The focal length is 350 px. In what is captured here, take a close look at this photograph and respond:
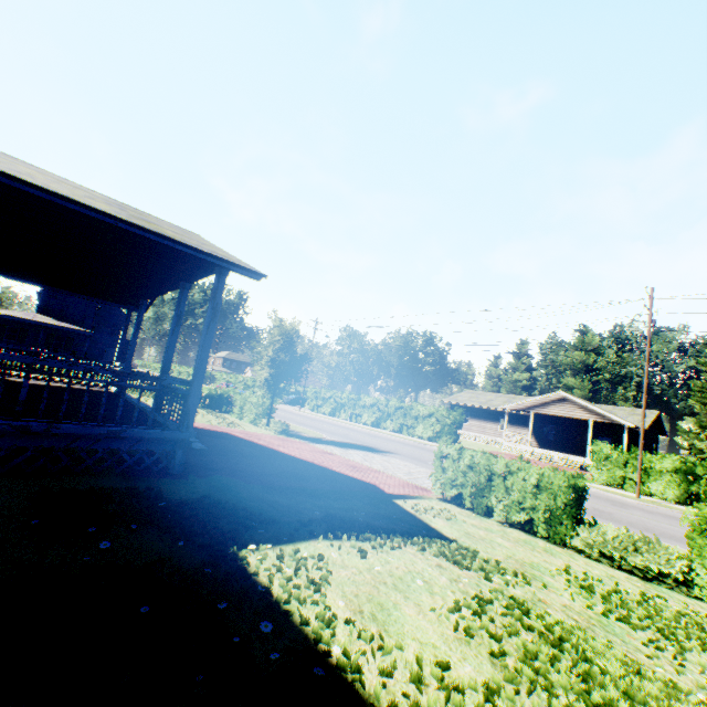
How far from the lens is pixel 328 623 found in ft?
10.2

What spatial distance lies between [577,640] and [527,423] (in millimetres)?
40550

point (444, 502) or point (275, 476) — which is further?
point (444, 502)

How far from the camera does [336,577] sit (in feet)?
13.1

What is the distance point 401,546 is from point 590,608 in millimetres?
2897

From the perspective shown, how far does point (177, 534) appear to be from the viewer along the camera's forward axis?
14.3 ft

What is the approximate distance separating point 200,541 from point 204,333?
4.10m

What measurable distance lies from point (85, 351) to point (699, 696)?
157ft

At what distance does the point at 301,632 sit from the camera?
299 cm

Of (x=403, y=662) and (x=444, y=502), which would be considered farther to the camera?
(x=444, y=502)

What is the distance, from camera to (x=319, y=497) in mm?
8539

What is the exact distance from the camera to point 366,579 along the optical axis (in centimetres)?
406

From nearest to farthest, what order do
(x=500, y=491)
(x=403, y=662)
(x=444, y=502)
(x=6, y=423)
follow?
(x=403, y=662) → (x=6, y=423) → (x=500, y=491) → (x=444, y=502)

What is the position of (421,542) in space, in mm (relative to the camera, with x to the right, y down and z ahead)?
(1196, 3335, 6223)

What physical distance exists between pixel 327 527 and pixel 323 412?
39.6 m

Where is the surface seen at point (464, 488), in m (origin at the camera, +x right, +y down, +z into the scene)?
(3.43, 4.18, 10.91)

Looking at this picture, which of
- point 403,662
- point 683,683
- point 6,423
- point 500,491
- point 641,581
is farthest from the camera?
point 500,491

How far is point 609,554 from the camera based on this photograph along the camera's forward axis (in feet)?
26.5

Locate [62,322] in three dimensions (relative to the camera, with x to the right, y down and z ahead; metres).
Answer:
(-31.96, -3.46, 38.81)

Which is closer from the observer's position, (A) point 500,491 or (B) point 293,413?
(A) point 500,491

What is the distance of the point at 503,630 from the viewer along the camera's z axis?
3418 millimetres

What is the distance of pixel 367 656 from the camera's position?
277 centimetres

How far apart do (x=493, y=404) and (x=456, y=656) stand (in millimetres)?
43156
